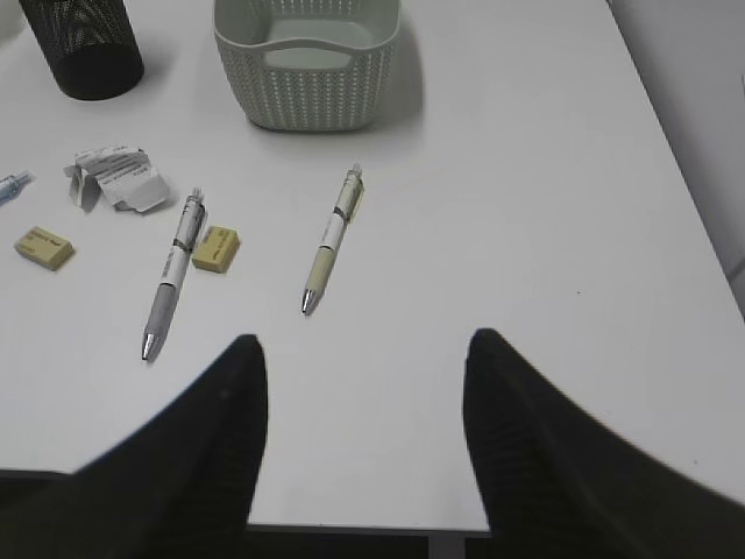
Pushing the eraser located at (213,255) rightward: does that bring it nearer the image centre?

yes

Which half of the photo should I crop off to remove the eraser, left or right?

left

